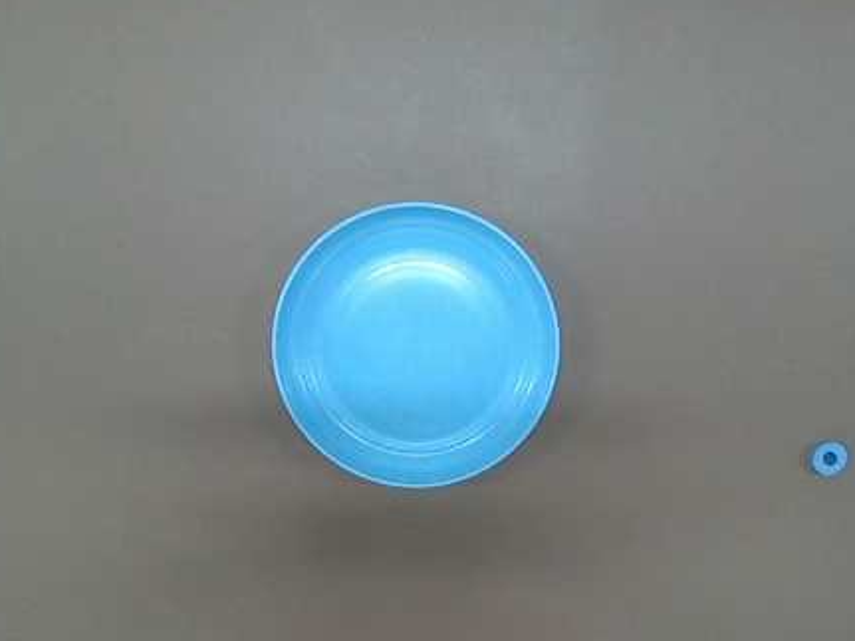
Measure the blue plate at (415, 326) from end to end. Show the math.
Actual size ≈ 19.7 cm
Opposite edges: (272, 345), (558, 345)
Size in the image = 558 − 272 = 286 px
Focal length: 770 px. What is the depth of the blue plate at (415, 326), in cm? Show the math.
Distance from the camera = focal length × actual size ÷ size in the image = 770 × 19.7 ÷ 286 = 53.0 cm
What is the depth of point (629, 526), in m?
0.58
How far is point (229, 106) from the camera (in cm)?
52.4
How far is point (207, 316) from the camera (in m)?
0.55
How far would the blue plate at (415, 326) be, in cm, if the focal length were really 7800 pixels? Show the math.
Distance from the camera = focal length × actual size ÷ size in the image = 7800 × 19.7 ÷ 286 = 537.3 cm
